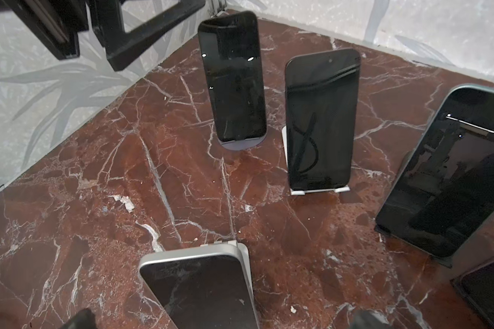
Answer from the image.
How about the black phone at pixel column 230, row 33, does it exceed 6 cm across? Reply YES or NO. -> YES
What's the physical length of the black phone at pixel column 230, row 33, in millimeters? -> About 174 mm, I think.
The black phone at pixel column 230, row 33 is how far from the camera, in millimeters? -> Its depth is about 299 mm.
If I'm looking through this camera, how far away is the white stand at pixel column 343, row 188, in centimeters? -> 30.7 cm, roughly.
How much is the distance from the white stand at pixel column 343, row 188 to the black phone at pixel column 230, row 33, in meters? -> About 0.219 m.
